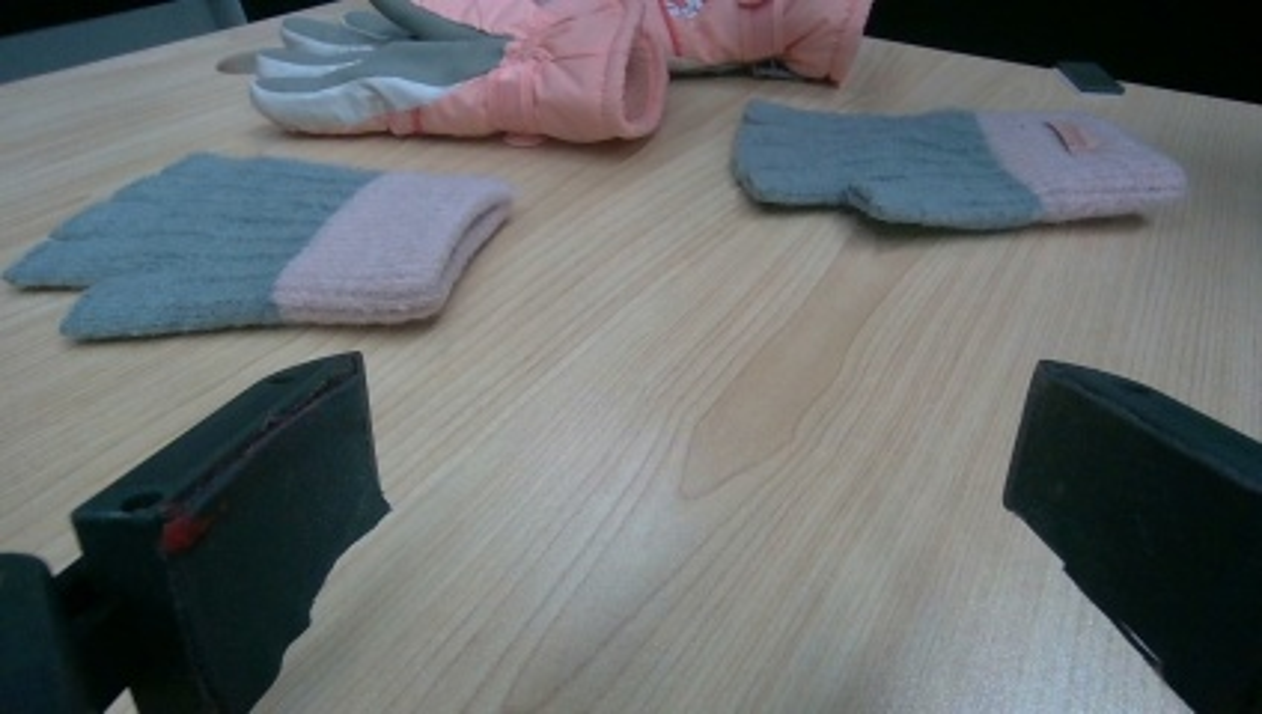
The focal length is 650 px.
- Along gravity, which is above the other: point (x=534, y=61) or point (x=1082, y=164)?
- point (x=534, y=61)
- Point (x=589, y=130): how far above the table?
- 1.6 centimetres
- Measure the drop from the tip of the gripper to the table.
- 4.5 centimetres
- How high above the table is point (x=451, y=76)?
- 2.9 centimetres
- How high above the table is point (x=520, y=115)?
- 1.9 centimetres
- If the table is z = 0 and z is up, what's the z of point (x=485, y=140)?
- 0.0 centimetres
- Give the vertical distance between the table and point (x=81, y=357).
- 0.0 centimetres
